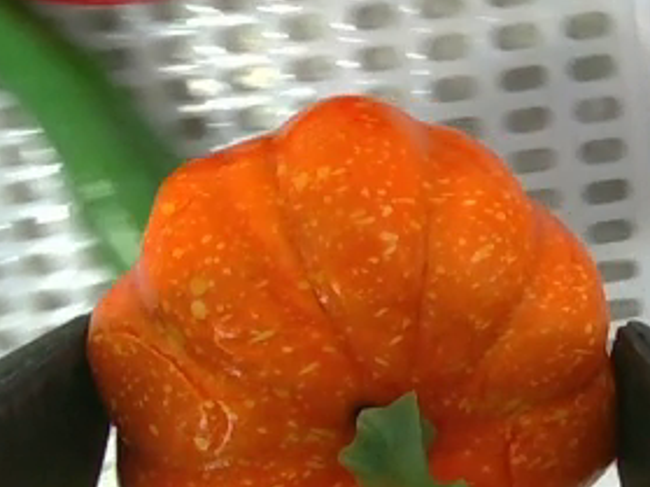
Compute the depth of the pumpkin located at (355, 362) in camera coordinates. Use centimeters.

Close to 11.8 cm.

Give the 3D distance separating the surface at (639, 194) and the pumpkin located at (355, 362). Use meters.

Somewhere around 0.115 m.

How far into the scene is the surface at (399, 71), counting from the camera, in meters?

Close to 0.212 m.

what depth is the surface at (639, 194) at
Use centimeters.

It's roughly 20.7 cm from the lens.

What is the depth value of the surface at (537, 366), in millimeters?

120 mm.

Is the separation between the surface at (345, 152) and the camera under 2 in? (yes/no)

No

